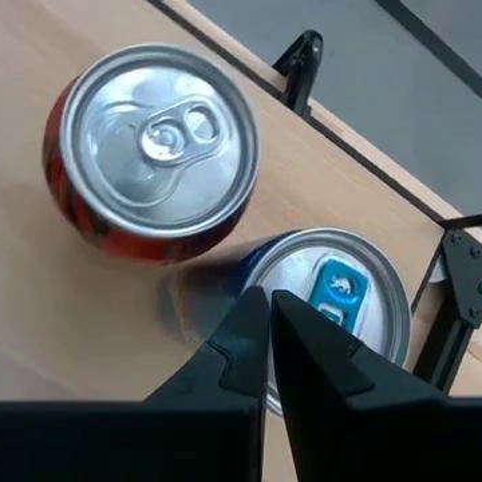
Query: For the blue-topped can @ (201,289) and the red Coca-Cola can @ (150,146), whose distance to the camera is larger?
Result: blue-topped can
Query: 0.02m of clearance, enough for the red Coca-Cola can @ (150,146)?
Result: no
